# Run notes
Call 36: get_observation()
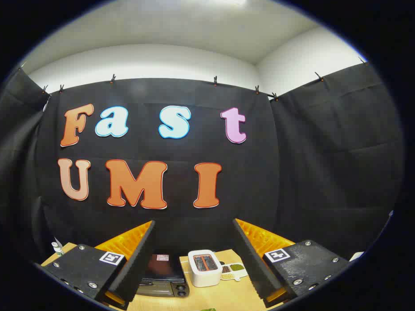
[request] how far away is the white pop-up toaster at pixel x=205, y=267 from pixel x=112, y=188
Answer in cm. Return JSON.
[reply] {"value_cm": 63.5}
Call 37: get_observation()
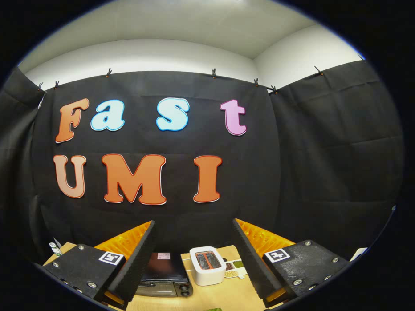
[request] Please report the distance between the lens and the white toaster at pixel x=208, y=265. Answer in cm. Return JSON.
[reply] {"value_cm": 39.7}
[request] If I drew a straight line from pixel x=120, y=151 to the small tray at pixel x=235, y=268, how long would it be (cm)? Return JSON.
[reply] {"value_cm": 88.1}
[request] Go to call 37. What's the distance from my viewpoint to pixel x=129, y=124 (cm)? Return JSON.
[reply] {"value_cm": 69.8}
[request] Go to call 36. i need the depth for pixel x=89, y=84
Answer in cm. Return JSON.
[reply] {"value_cm": 70.8}
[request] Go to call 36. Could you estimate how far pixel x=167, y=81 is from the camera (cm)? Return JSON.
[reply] {"value_cm": 86.6}
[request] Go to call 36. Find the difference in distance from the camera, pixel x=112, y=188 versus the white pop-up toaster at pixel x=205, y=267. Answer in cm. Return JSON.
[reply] {"value_cm": 24.1}
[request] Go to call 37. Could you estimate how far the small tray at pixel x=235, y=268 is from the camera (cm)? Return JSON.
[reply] {"value_cm": 46.3}
